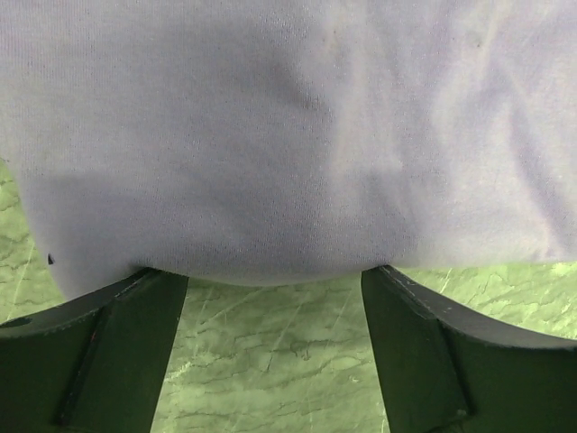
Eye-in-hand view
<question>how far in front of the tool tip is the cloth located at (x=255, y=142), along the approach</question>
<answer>Roughly 0.027 m</answer>
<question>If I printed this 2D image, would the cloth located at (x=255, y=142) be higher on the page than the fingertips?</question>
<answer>Yes</answer>
